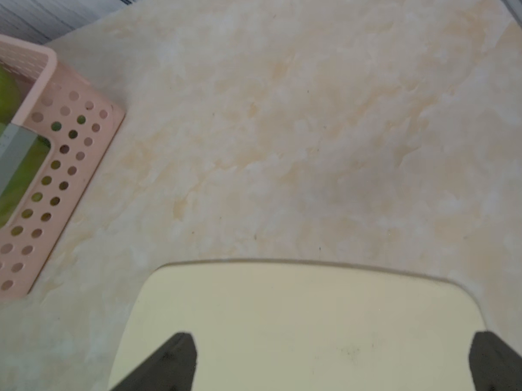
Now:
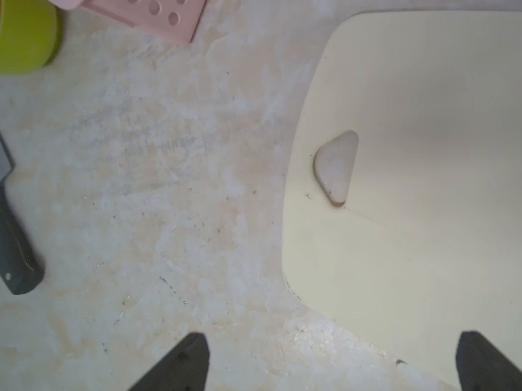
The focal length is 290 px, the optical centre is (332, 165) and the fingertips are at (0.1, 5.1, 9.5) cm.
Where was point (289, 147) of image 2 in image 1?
[106, 382]
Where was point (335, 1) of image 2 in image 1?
[149, 256]
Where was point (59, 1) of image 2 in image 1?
out of view
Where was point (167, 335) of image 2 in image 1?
out of view
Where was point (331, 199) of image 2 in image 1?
out of view
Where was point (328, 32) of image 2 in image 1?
[143, 280]
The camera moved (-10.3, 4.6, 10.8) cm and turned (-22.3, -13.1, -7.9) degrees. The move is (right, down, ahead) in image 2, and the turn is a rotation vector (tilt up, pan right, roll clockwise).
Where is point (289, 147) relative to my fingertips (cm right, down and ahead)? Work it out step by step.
Same point in image 1: (106, 382)
Lens distortion: small
Without the rotation = (106, 382) rotated by (22.3, 13.1, 7.9) degrees = (208, 206)
Shift in x = 208 - 289 = -81 px
Pixels from centre = 208 - 332 = -124 px
Depth = (focal length * move right - pixels from centre * move ahead) / shift = (290 * (-10.3) - (-124) * 10.8) / (-81) = (-2987 - (-1339.2)) / (-81) = -1647.8 / (-81) = 20.3 cm
Right of the camera = (x - centre x) * depth / focal length = (289 - 332) * 20.3 / 290 = -3.0 cm
Down from the camera = (y - centre y) * depth / focal length = (147 - 165) * 20.3 / 290 = -1.3 cm
Offset = (right, down, depth) - fingertips = (-3.0, -1.3, 20.3) - (0.1, 5.1, 9.5) = (-3.1, -6.4, 10.8) cm
Between the fingers? no
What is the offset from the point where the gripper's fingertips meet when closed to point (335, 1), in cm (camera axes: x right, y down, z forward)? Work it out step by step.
Same point in image 1: (149, 256)
Lens distortion: small, but non-square pixels can throw off triangulation
Depth by eye ≈ 18.6 cm
Right of the camera ≈ 0.2 cm
Down from the camera ≈ -9.8 cm
Offset = (right, down, depth) - fingertips = (0.2, -9.8, 18.6) - (0.1, 5.1, 9.5) = (0.1, -14.9, 9.1) cm
Between the fingers? no
